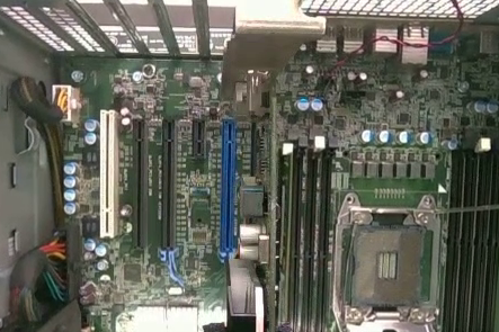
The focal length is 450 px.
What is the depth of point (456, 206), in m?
0.31
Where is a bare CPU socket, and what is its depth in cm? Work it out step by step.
Position in the image: (386, 263)
Endpoints: (386, 226), (386, 307)
Size in the image = 307 - 226 = 81 px
Actual size ≈ 5.9 cm
Depth = focal length × actual size / size in the image = 450 × 5.9 / 81 = 32.8 cm
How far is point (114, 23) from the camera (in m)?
0.24
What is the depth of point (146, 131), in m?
0.31
